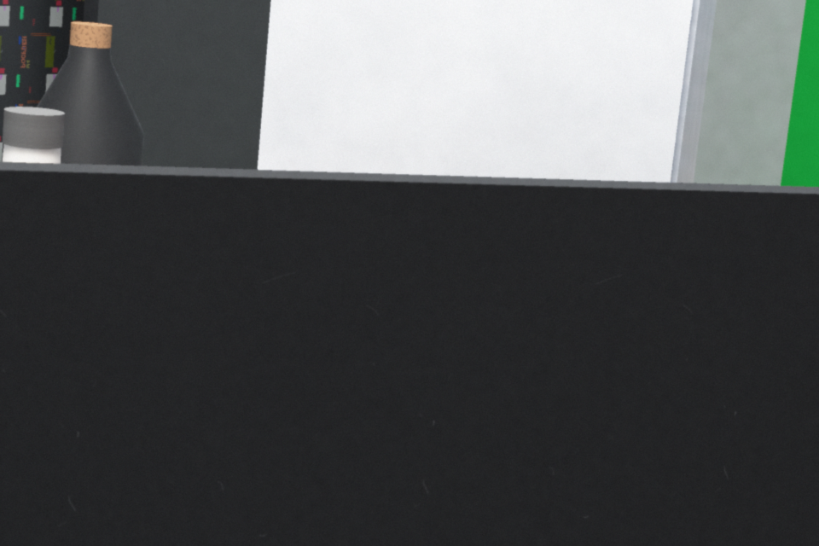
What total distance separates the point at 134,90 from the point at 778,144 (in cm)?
155.3

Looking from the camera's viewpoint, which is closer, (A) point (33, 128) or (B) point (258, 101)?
(A) point (33, 128)

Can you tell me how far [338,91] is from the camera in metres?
1.041

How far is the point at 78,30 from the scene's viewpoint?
52.50 inches

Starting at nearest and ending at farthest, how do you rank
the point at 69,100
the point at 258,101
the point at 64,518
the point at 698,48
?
the point at 64,518 → the point at 698,48 → the point at 69,100 → the point at 258,101

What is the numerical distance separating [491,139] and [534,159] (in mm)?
27

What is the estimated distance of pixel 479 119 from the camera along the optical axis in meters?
1.028

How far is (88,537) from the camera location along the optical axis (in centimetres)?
72.3

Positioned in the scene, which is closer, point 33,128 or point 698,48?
point 33,128

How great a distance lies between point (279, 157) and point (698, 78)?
10.94 inches

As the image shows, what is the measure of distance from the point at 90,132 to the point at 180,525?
633 mm

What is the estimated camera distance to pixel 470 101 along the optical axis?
3.371ft

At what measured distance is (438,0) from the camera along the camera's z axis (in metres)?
1.021

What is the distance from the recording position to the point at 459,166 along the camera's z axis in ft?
3.397

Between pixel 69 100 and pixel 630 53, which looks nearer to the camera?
pixel 630 53

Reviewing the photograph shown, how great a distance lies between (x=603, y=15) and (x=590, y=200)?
25.0 cm

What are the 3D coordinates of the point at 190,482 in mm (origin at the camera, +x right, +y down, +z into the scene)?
(-88, 84, 735)

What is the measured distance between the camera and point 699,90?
1.197 meters

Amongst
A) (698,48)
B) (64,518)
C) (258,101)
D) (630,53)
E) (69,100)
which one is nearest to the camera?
(64,518)

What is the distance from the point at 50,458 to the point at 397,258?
16.1 centimetres

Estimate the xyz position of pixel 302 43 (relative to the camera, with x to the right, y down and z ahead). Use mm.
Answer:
(-61, -131, 1041)

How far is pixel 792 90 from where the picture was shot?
405.4cm

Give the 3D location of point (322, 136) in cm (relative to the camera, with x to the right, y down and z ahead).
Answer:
(-5.0, -7.9, 104.8)
